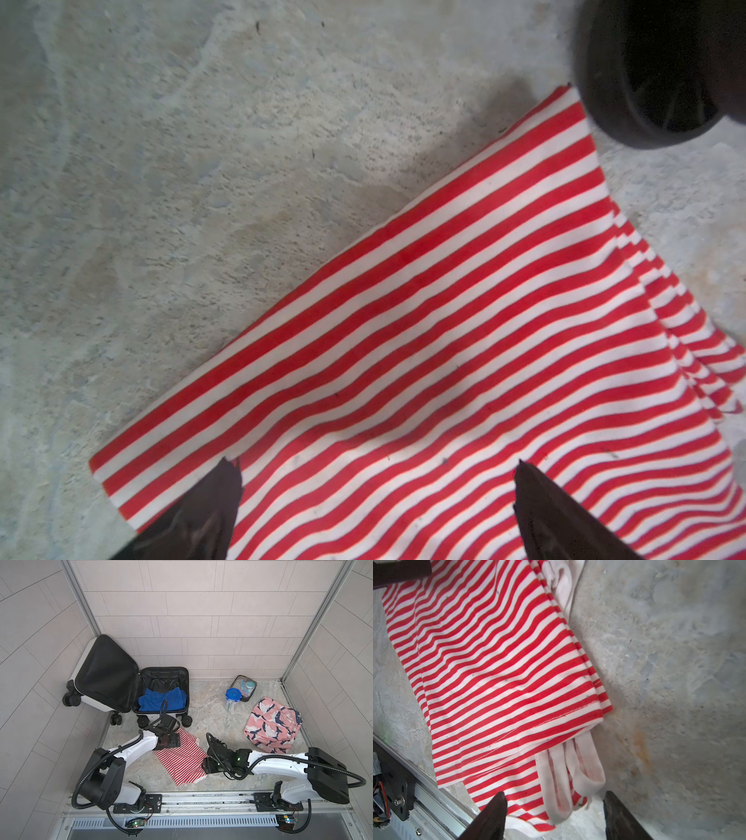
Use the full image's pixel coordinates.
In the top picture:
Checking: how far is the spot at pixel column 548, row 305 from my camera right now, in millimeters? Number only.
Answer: 122
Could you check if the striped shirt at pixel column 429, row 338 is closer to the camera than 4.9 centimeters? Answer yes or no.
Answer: no
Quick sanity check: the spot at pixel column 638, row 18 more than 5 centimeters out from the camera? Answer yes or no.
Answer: yes
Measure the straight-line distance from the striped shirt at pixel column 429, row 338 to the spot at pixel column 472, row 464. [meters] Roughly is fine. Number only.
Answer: 0.05
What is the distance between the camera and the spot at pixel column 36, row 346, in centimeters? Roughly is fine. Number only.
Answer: 11
